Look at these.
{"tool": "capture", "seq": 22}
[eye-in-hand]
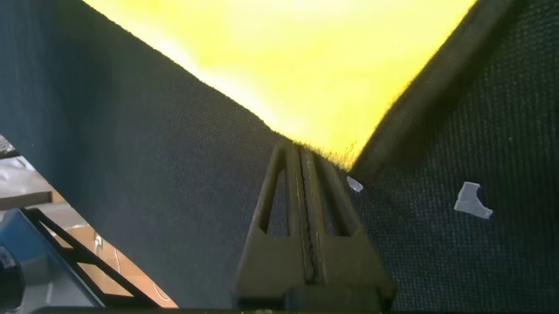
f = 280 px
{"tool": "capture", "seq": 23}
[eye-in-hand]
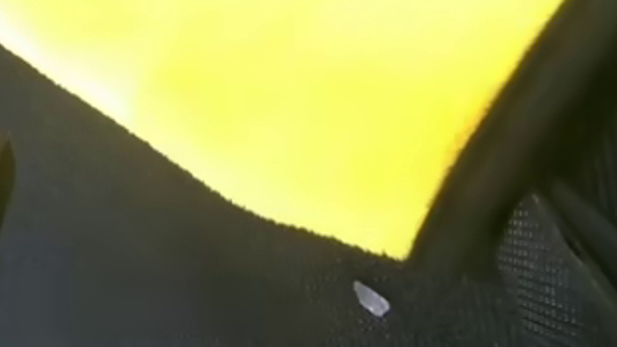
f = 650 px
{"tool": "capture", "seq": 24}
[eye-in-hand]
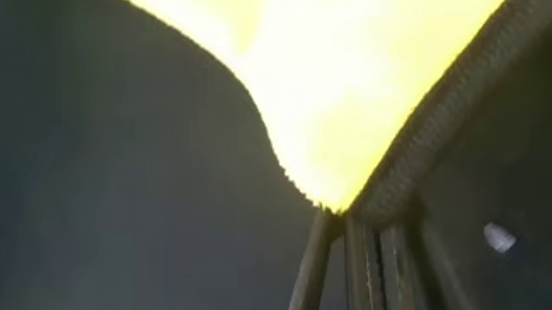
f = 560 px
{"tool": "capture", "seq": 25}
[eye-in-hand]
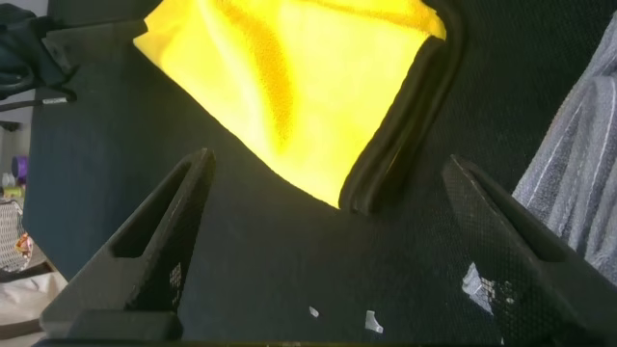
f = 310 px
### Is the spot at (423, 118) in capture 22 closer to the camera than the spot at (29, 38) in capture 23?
Yes

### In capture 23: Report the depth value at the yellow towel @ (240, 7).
13.5 centimeters

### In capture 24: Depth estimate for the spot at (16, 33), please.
28.6 centimeters

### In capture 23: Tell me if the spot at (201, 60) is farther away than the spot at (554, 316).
Yes

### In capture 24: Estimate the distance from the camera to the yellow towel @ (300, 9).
16.2 centimeters

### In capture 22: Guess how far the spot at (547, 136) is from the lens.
9.7 centimeters

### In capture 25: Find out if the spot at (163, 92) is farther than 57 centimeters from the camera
No

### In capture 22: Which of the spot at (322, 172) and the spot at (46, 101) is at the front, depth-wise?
The spot at (322, 172)

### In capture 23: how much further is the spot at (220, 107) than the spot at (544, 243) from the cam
2.8 centimeters

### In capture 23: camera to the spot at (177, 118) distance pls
14.5 centimeters

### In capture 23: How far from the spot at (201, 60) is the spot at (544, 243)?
7.7 centimeters

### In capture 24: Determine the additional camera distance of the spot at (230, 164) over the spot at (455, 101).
10.5 centimeters

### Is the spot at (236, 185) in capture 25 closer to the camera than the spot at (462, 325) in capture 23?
No

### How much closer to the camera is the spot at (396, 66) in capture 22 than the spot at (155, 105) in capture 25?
24.6 centimeters

